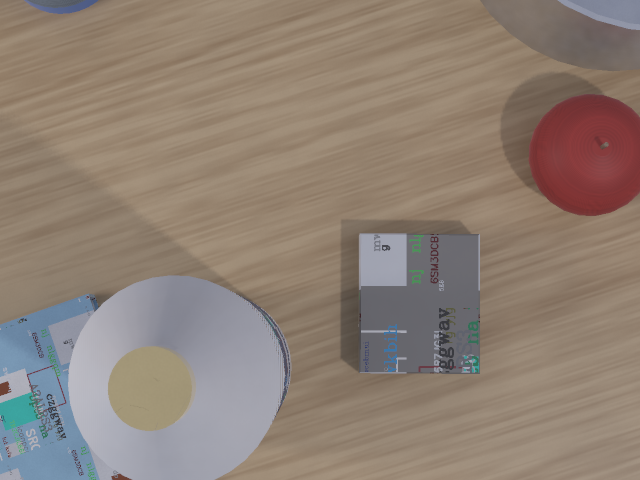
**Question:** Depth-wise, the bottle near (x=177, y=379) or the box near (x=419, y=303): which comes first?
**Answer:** The bottle.

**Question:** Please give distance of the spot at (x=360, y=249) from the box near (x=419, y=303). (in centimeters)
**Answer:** 4.6 centimeters.

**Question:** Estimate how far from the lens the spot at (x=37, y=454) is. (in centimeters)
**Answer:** 75.6 centimeters.

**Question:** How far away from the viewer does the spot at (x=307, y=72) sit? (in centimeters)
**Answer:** 79.3 centimeters.

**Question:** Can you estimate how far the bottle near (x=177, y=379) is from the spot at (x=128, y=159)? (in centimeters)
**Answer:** 34.0 centimeters.

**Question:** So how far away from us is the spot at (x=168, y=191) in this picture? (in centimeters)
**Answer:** 78.8 centimeters.

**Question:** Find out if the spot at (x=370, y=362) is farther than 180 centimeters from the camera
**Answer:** No.

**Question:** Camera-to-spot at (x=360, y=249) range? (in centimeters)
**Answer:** 76.0 centimeters.

